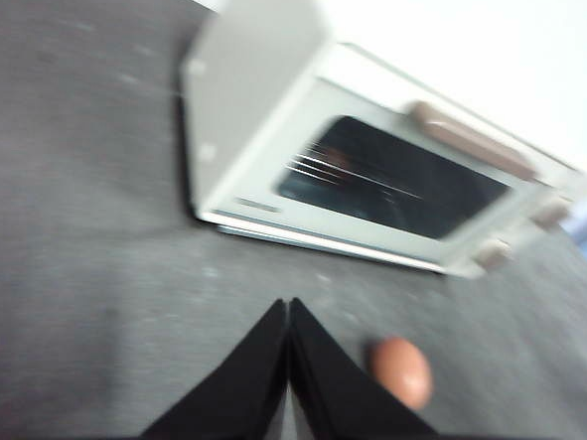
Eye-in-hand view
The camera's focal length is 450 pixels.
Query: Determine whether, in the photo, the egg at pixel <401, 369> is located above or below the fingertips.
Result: In the photo, the egg at pixel <401, 369> is below the fingertips.
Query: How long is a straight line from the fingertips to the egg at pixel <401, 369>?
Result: Estimated at 280 mm.
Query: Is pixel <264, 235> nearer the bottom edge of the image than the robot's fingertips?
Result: No.
